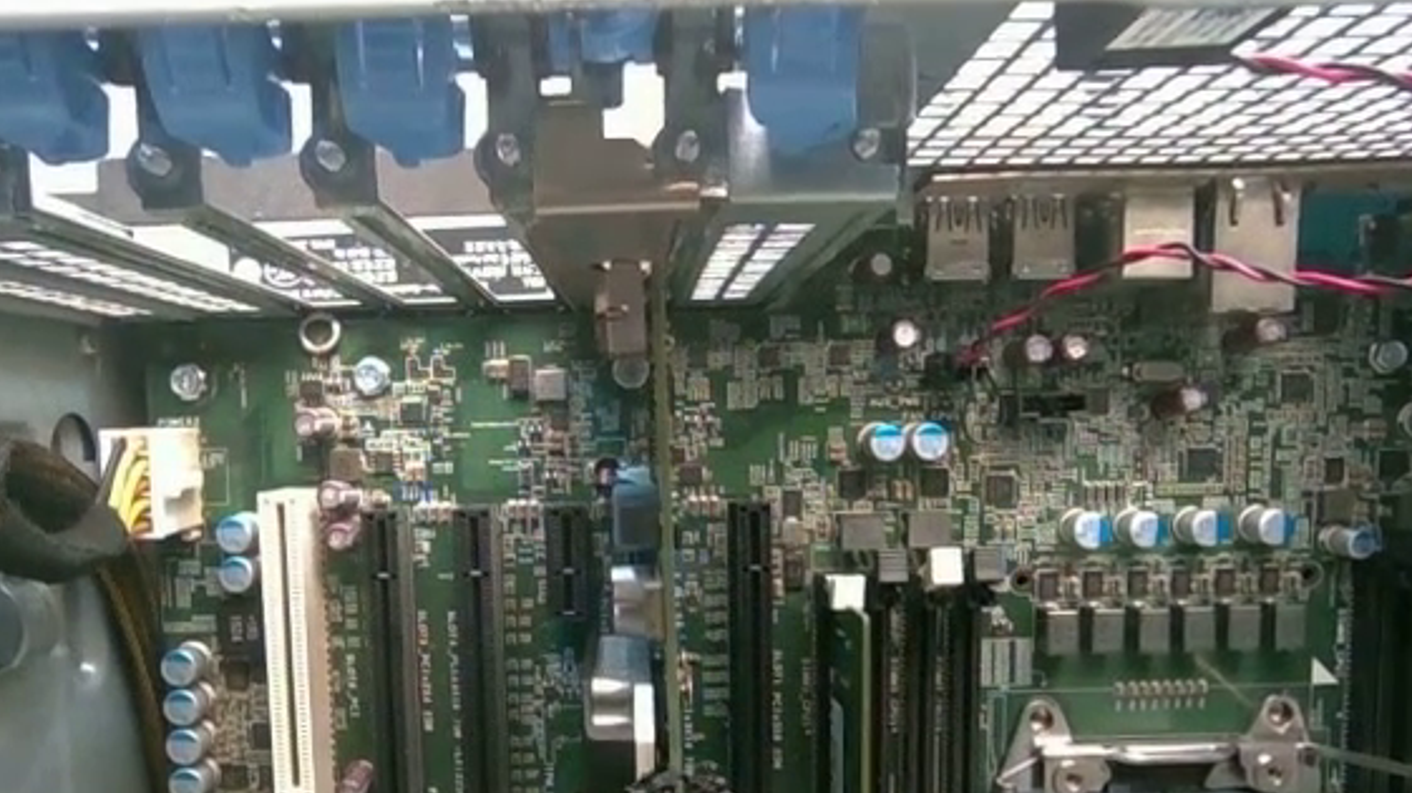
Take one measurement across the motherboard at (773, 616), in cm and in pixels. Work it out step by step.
Physical size ≈ 27.5 cm
Edge pixels: (162, 583), (1348, 647)
Apparent size = √((1348 - 162)² + (647 - 583)²) = 1188 px
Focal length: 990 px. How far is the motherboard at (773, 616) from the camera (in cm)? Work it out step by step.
Depth = focal length × physical size / apparent size = 990 × 27.5 / 1188 = 22.9 cm
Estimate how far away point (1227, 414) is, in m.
0.223
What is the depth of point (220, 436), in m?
0.224
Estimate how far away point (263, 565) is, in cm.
21.5
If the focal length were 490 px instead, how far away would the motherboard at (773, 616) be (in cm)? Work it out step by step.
Depth = focal length × physical size / apparent size = 490 × 27.5 / 1188 = 11.3 cm
